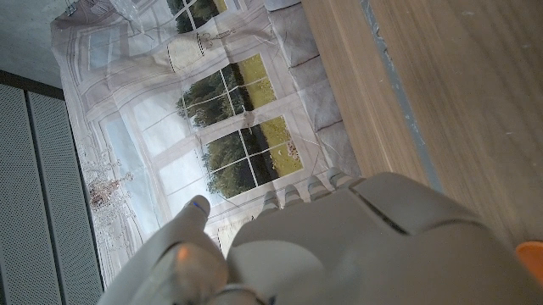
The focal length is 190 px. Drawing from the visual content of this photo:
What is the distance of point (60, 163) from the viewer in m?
1.14

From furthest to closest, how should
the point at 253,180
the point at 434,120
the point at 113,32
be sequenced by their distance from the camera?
the point at 113,32 → the point at 253,180 → the point at 434,120

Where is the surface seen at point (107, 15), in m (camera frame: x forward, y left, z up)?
(0.715, 0.606, 0.494)

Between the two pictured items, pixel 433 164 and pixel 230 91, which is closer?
pixel 433 164

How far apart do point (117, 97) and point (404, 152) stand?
2.450ft

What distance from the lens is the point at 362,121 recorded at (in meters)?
0.37

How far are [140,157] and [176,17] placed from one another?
1.484 ft

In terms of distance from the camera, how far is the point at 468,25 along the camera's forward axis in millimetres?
133

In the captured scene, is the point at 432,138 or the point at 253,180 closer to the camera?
the point at 432,138

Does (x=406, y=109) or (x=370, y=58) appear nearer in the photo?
(x=406, y=109)

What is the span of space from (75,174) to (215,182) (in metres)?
1.29

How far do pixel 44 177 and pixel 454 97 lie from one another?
166.2cm

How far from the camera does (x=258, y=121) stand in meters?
0.51

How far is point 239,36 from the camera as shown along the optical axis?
0.58 m

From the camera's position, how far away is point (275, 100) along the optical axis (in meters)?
0.52

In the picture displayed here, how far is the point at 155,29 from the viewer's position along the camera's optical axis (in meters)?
0.65

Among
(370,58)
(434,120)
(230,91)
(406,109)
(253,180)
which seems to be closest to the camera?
(434,120)

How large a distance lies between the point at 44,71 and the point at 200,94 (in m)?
1.31

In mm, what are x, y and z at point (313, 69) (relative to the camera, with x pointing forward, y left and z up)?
(520, -127, 224)

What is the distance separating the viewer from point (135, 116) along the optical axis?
56.6 cm

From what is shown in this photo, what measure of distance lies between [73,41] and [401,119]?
3.360 ft

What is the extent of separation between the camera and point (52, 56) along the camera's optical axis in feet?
3.48

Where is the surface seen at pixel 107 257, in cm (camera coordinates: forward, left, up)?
(59.1, 50.1, -28.7)
